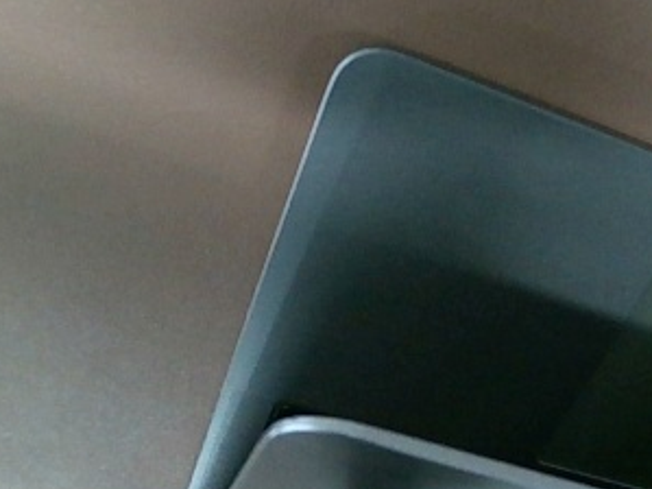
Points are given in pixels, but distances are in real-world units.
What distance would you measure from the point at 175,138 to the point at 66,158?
2.4 centimetres

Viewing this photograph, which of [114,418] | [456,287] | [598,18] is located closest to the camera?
[598,18]

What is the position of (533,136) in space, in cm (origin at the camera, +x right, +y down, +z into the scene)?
(4.3, -2.2, 17.5)

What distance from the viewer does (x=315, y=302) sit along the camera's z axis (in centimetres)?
19.8

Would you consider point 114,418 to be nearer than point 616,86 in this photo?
No

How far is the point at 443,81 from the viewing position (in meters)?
0.171

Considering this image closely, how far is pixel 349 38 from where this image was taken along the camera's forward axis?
0.172 m

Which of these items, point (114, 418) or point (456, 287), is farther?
point (114, 418)

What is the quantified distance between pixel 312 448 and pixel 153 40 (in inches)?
3.40

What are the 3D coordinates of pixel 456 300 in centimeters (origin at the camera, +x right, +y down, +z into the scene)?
(3.1, 1.3, 19.6)

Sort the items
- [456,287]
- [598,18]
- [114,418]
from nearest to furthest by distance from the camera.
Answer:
1. [598,18]
2. [456,287]
3. [114,418]

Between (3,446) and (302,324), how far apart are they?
0.093 metres

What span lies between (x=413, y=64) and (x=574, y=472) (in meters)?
0.122

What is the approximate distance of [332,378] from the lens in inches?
8.21

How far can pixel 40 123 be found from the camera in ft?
0.604

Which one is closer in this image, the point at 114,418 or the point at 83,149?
the point at 83,149

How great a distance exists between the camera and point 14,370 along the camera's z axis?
218 mm

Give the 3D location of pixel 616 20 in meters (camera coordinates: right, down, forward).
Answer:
(0.058, -0.044, 0.167)

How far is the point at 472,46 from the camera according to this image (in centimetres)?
17.2

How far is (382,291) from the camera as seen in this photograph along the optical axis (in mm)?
195

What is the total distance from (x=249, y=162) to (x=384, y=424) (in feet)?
0.252

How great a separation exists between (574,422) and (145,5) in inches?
5.57

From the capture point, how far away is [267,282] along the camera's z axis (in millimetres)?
196
